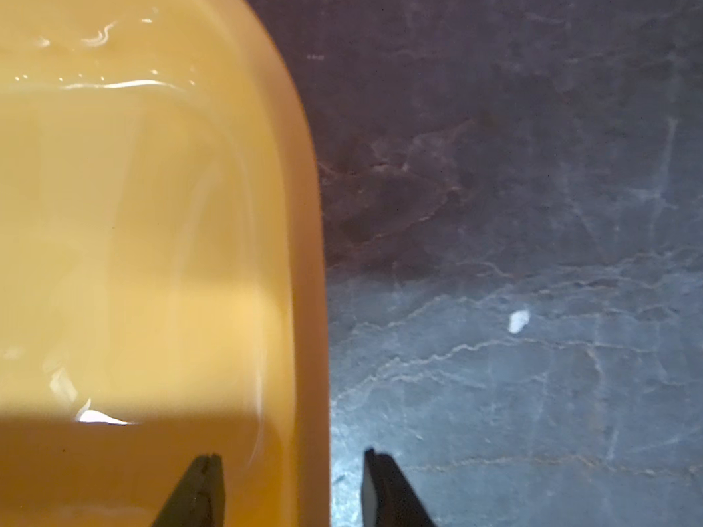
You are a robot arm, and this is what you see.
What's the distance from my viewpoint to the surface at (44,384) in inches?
5.3 inches
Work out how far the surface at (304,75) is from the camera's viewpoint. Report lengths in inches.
5.1 inches
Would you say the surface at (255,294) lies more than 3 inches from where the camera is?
yep
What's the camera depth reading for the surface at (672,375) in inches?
6.2 inches
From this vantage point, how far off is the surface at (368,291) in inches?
5.7 inches
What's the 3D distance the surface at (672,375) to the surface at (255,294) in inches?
5.2 inches
